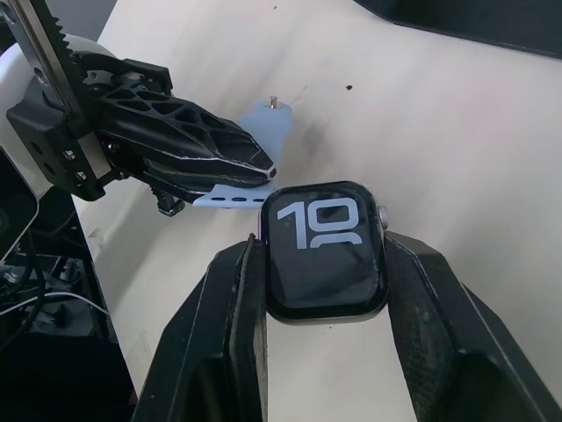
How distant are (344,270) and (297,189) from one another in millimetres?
28

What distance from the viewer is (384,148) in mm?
166

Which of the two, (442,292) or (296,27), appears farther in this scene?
(296,27)

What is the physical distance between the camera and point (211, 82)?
0.963ft

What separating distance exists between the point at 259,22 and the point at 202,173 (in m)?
0.202

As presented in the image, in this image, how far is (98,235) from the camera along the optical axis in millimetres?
341

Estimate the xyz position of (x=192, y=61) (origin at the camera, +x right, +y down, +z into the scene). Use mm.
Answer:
(-84, -139, 329)

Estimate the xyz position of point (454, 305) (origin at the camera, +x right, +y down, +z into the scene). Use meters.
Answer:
(0.031, 0.018, 0.062)

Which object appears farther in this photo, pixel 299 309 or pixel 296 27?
pixel 296 27

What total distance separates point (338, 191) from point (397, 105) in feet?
0.296

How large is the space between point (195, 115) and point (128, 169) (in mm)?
45

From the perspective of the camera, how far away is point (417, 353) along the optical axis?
69 mm

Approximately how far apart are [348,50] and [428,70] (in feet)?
0.183

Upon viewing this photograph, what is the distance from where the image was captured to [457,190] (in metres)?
0.137

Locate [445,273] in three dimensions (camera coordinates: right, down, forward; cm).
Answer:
(3.3, 1.3, 7.0)

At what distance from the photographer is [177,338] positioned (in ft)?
0.198

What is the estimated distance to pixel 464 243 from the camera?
0.424 feet

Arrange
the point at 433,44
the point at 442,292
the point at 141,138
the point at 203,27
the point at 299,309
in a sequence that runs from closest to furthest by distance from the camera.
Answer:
the point at 442,292
the point at 299,309
the point at 141,138
the point at 433,44
the point at 203,27

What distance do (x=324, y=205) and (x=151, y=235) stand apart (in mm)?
215

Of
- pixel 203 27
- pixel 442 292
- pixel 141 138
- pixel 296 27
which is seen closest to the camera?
pixel 442 292

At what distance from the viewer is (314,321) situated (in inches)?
3.46

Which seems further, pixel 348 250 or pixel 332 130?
pixel 332 130

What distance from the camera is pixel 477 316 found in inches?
2.41
